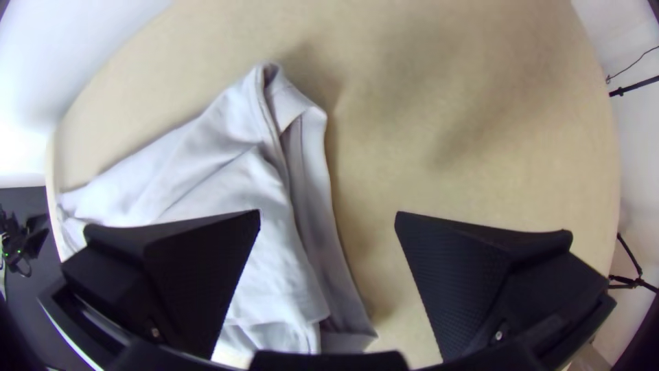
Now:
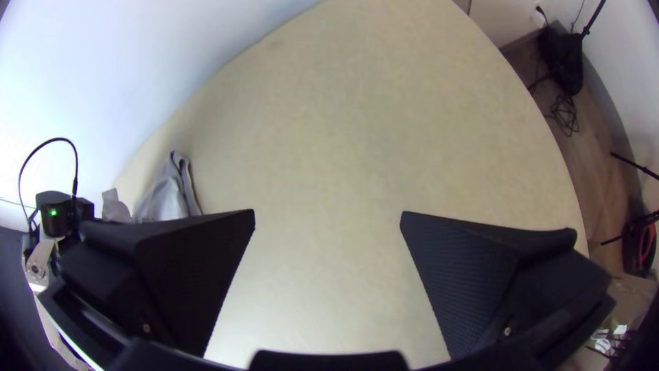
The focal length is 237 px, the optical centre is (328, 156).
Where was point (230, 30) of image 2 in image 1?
out of view
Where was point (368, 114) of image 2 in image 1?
[472, 204]
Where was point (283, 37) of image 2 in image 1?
out of view
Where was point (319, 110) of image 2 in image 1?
[374, 162]
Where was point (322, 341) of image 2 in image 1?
out of view
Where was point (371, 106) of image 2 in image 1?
[479, 188]
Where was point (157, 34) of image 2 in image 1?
out of view
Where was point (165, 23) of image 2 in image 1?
out of view
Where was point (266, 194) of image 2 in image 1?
hidden
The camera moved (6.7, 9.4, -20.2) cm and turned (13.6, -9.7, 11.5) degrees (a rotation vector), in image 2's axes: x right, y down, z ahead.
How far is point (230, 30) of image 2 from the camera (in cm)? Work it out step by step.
In image 1: out of view, so can't triangulate
Depth ≈ 39.8 cm
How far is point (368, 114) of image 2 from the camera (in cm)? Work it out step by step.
In image 1: (472, 204)
Lens distortion: too large to triangulate
Depth ≈ 30.7 cm
